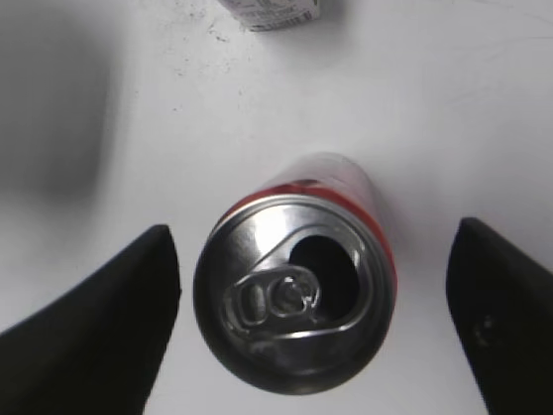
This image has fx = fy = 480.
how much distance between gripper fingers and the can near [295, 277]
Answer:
0.8 centimetres
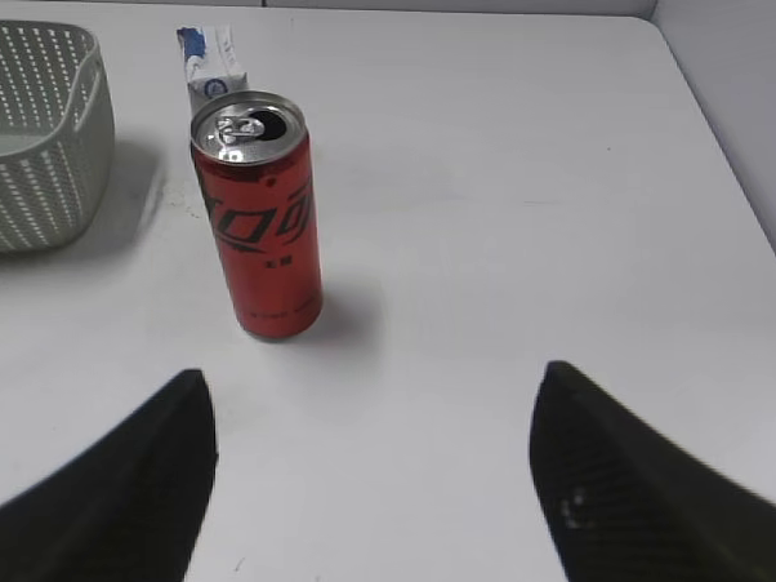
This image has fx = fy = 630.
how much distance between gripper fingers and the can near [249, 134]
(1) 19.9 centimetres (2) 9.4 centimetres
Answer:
1
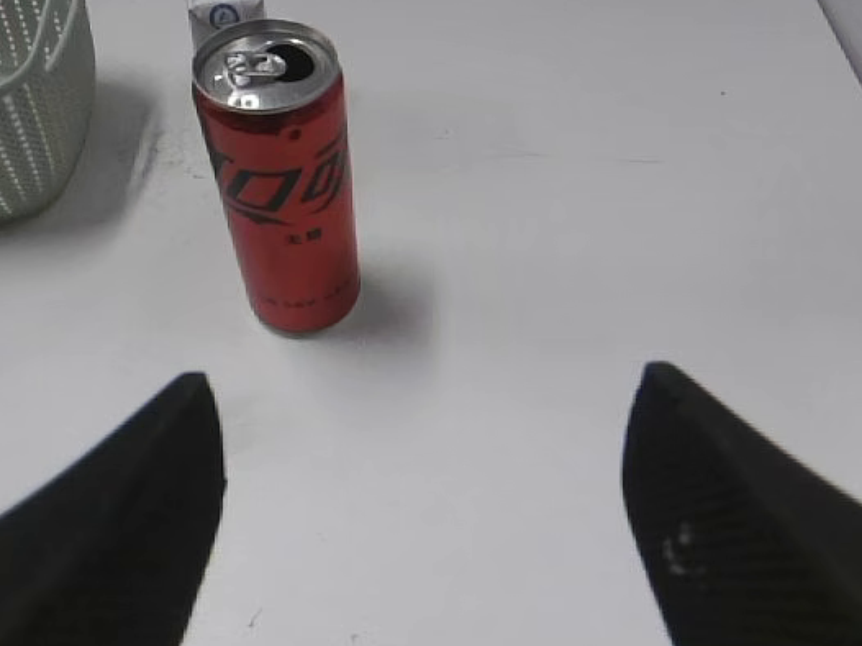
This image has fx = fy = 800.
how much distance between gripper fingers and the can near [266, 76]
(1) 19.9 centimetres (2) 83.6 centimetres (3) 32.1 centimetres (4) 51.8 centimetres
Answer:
1
